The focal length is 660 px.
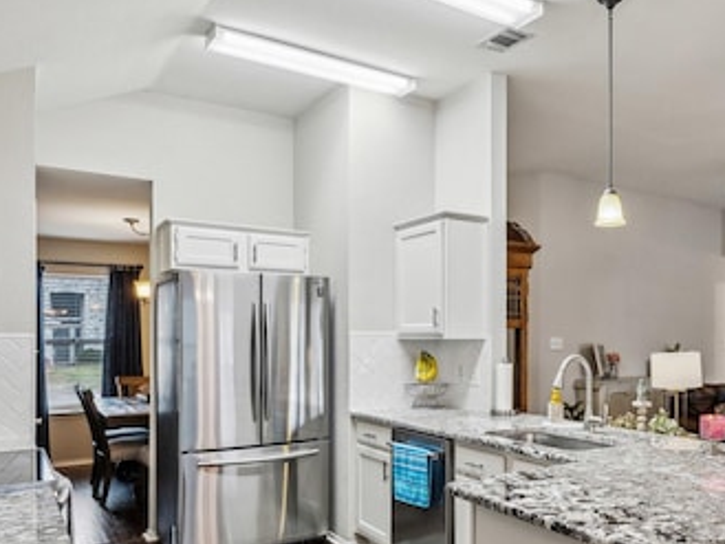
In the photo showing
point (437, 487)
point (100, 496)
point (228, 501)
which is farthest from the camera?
point (100, 496)

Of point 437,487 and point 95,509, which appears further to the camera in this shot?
point 95,509

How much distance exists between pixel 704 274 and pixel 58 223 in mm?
7278

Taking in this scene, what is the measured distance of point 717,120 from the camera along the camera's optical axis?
185 inches

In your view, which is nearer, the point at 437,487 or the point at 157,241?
the point at 437,487

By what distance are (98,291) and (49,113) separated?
4.31 metres

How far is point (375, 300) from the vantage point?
4.44 meters

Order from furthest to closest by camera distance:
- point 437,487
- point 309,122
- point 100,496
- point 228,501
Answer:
point 100,496 > point 309,122 > point 228,501 > point 437,487

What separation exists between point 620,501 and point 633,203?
19.9ft

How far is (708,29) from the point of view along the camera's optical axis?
3.29m

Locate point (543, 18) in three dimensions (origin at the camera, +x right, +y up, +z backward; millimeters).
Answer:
(932, 1285, -3346)

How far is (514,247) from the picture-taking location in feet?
18.5

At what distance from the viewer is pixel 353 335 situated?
4344mm

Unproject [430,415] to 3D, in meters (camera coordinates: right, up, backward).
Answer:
(0.43, -0.87, -3.97)

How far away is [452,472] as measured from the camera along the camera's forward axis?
130 inches

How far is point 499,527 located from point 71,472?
6.35 m

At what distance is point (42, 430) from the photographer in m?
6.86

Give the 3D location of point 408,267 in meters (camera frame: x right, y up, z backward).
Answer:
(0.32, 0.02, -4.34)

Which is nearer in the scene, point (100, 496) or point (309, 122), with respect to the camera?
point (309, 122)

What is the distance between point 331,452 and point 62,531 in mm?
2570

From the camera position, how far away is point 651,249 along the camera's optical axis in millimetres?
7291

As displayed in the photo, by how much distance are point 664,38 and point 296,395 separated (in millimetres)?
3001

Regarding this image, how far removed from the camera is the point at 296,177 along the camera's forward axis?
520 centimetres
